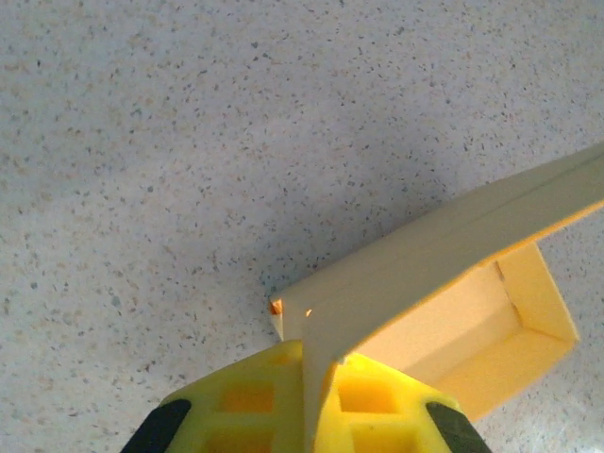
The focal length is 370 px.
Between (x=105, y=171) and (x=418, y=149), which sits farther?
(x=418, y=149)

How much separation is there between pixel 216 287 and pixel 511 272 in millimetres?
186

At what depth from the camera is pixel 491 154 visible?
0.907 ft

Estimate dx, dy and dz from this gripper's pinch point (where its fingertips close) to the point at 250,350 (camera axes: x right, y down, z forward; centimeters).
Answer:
(-3.1, 3.8, 12.0)

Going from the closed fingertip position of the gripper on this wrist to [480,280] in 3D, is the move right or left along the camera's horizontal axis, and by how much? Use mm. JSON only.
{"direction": "right", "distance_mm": 119}

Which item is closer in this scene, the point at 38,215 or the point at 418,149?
the point at 38,215

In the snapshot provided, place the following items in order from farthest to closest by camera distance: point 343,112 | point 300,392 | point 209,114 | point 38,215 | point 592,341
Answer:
1. point 592,341
2. point 343,112
3. point 209,114
4. point 38,215
5. point 300,392

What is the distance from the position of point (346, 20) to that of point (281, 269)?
0.174 metres

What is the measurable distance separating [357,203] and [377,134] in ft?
0.165

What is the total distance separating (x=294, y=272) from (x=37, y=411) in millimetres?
149

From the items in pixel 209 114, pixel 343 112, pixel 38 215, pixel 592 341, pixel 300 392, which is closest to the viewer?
pixel 300 392

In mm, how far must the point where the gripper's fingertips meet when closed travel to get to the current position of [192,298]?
129

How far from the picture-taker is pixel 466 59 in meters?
0.277

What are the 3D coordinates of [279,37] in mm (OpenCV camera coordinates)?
(-14, -121, 234)

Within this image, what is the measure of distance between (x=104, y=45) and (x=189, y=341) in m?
0.171

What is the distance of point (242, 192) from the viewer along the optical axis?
219mm

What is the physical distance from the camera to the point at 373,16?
10.06 inches

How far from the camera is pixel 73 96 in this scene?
196 millimetres

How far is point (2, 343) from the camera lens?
178 mm

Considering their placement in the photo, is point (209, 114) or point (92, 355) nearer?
point (92, 355)

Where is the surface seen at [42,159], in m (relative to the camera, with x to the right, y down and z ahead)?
(-0.135, -0.035, 0.189)

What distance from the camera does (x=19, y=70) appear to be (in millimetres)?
189

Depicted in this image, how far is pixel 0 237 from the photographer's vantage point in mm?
181

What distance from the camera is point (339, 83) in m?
0.244

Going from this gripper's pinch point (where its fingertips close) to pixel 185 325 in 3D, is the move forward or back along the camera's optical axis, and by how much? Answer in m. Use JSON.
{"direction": "forward", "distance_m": 0.110}

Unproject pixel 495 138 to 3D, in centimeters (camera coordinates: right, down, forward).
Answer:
(14.9, -6.7, 27.9)

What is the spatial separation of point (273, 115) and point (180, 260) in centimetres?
10.3
